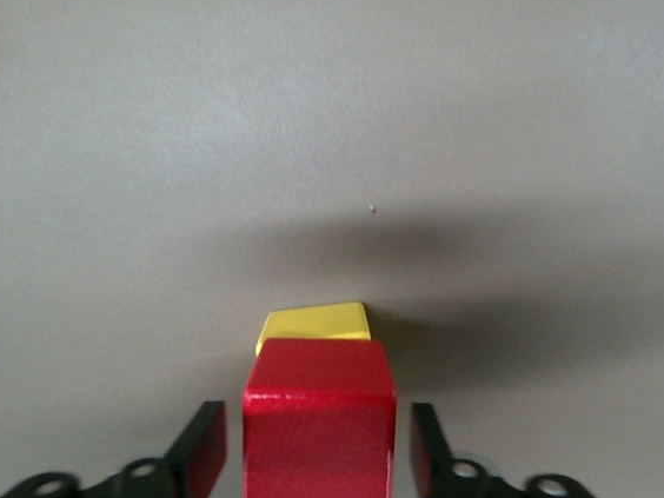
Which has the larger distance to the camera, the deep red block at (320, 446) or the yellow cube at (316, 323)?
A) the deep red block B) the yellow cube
B) the yellow cube
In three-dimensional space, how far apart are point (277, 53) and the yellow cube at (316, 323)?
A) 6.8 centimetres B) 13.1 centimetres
B) 13.1 centimetres
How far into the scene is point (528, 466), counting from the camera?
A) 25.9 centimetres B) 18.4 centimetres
A) 25.9 centimetres
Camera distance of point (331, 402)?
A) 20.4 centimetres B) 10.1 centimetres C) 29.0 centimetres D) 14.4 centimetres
D) 14.4 centimetres
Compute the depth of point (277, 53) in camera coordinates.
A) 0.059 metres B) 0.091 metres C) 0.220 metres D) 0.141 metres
C) 0.220 metres
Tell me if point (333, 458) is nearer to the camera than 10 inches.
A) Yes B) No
A) Yes
